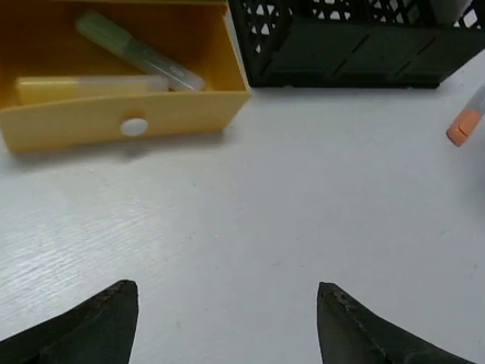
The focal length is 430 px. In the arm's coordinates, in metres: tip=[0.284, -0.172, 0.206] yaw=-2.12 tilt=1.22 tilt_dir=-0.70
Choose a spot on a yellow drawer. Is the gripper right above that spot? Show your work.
Yellow drawer: pixel (27, 36)
Spot straight below the gripper: (137, 338)
Gap right in the image ≈ -0.110 m
Gap up in the image ≈ 0.239 m
Image right, in the arm's axes = (cos(yaw), sin(yaw)) = (cos(-2.12), sin(-2.12)) = (-0.522, -0.853)
Image up, in the arm's axes = (-sin(yaw), cos(yaw)) = (0.853, -0.522)
Move = gap right * image right + gap up * image up = -0.110 * (-0.522, -0.853) + 0.239 * (0.853, -0.522) = (0.261, -0.031) m
Goal = tip + move = (0.284, -0.172) + (0.261, -0.031) = (0.545, -0.203) m
Distance to move = sqrt(0.261^2 + (-0.031)^2) = 0.263 m
Lined up (within 0.02 m)? 0.263 >= 0.02, so no
